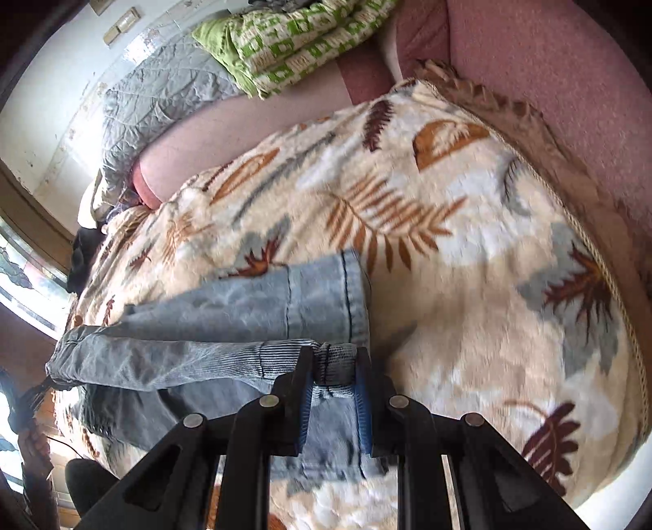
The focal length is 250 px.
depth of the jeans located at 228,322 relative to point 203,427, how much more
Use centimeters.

17.7 cm.

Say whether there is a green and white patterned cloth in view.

Yes, there is.

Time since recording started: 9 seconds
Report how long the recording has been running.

It has been running for 9 seconds.

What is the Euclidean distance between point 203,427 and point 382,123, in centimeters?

46.3 cm.

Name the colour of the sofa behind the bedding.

Dusty pink

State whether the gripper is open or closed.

The gripper is open.

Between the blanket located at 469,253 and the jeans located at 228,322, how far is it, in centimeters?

24.0 cm.

